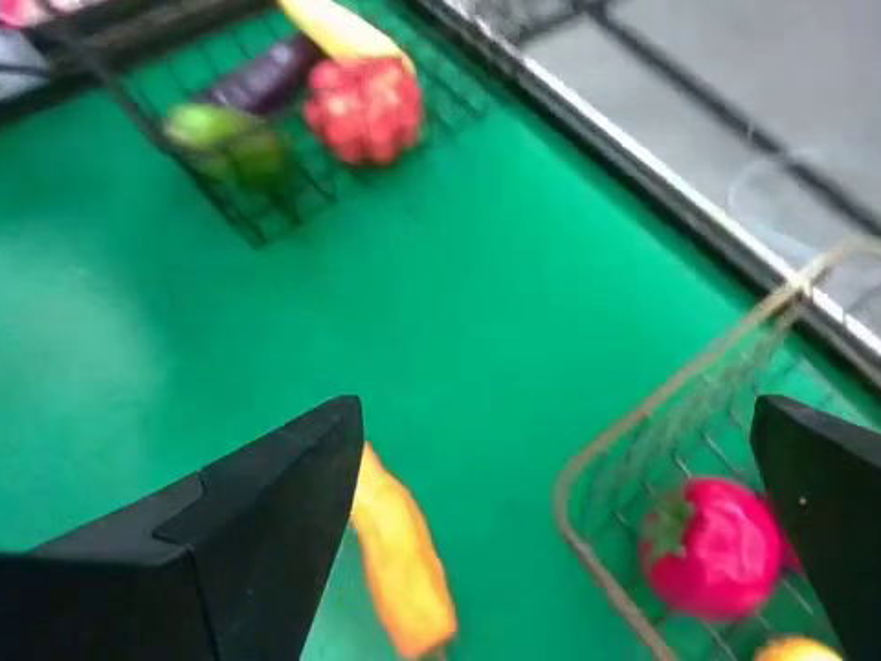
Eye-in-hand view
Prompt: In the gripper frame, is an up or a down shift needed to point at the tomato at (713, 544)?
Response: down

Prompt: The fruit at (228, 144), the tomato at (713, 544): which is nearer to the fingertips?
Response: tomato

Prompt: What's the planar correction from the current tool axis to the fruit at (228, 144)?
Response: 16.1 cm to the left / 3.7 cm up

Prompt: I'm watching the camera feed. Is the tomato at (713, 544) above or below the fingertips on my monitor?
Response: below

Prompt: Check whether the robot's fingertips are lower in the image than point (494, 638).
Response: no

